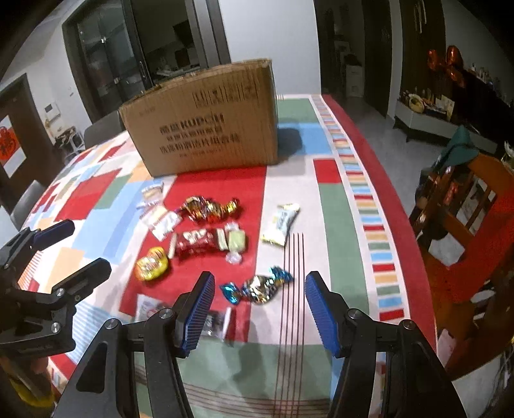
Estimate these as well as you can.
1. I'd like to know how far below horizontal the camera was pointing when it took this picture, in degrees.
46 deg
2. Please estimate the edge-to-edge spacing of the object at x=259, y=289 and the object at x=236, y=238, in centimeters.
3.7 centimetres
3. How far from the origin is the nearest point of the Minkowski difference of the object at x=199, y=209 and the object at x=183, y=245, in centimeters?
1.5 centimetres
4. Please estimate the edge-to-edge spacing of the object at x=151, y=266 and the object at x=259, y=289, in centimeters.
7.2 centimetres
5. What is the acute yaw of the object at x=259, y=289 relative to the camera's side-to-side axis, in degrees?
19 deg
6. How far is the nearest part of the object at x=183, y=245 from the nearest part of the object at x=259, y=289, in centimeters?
4.3 centimetres
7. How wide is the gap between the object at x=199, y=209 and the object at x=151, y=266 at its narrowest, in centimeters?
5.1 centimetres
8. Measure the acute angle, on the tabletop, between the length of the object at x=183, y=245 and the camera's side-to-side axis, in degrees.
9 deg
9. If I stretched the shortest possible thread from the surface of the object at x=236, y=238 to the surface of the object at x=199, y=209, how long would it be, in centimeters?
2.6 centimetres
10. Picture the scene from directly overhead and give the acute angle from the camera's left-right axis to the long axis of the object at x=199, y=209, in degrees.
9 deg
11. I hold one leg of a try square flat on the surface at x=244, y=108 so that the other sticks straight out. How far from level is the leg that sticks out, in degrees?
1 deg
